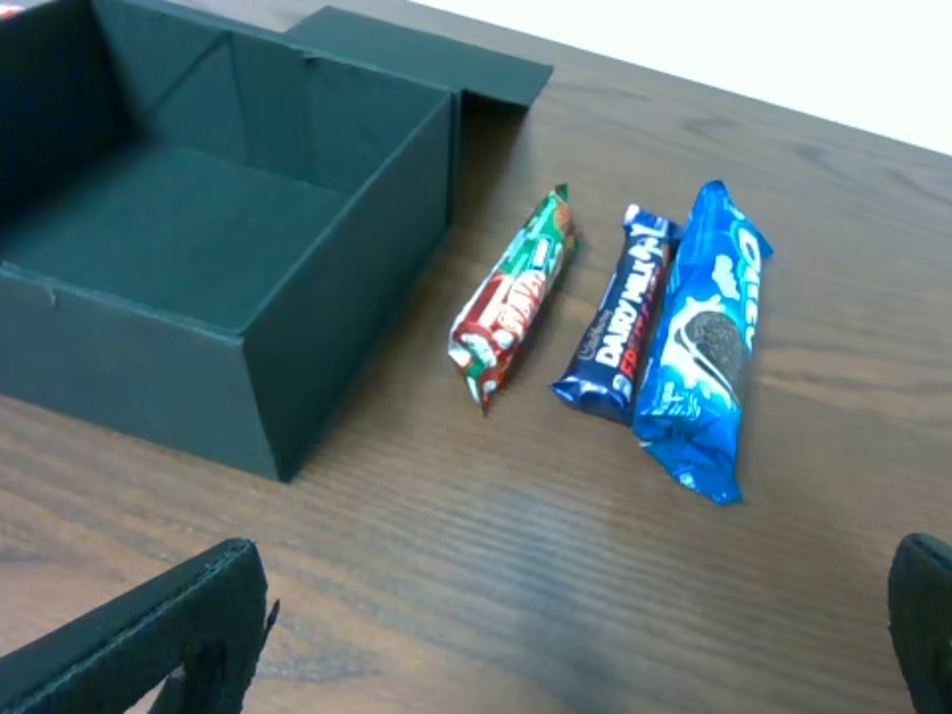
Prompt: If sunlight bounced off a mirror at the Oreo packet located at <695, 385> and landed on the green-and-red packet located at <490, 326>, which way in the frame would the reflected light travel, right or left?
Response: left

Prompt: Sweeping the gripper from the image's right edge toward its left edge, which object does it meet first, the Oreo packet located at <695, 385> or the green-and-red packet located at <490, 326>?
Response: the Oreo packet

